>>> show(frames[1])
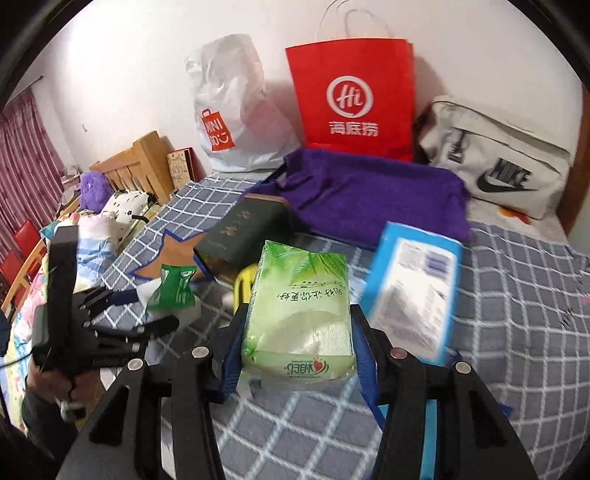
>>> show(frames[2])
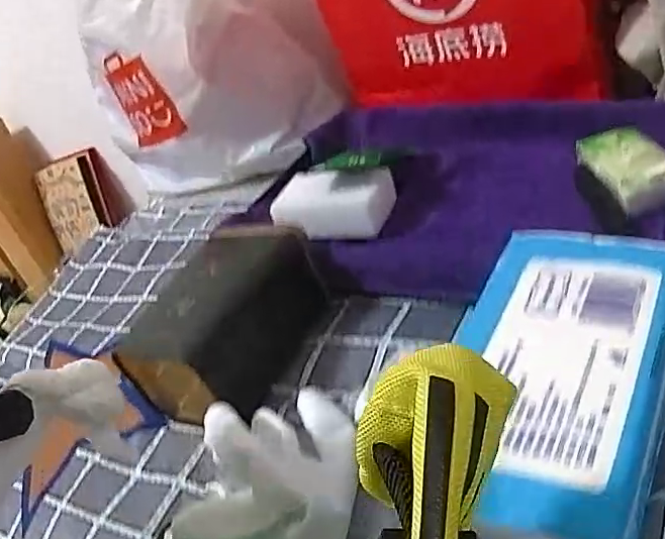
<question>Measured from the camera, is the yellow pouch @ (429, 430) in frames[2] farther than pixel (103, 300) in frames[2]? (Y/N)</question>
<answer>N</answer>
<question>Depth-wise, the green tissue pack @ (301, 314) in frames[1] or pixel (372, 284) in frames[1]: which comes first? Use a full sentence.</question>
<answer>Out of the green tissue pack @ (301, 314) in frames[1] and pixel (372, 284) in frames[1], closest to the camera is the green tissue pack @ (301, 314) in frames[1].</answer>
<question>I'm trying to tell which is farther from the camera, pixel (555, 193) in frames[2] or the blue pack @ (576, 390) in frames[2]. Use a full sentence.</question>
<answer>Between pixel (555, 193) in frames[2] and the blue pack @ (576, 390) in frames[2], the object deeper in the scene is pixel (555, 193) in frames[2].</answer>
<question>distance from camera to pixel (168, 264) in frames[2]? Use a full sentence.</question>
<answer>The camera sees pixel (168, 264) in frames[2] at a depth of 21.9 inches.</answer>
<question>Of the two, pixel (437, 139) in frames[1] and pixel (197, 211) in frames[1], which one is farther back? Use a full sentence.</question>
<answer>Of pixel (437, 139) in frames[1] and pixel (197, 211) in frames[1], the one sitting further away is pixel (197, 211) in frames[1].</answer>
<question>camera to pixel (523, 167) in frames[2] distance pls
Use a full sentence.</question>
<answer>From the lens, pixel (523, 167) in frames[2] is about 18.2 inches away.</answer>
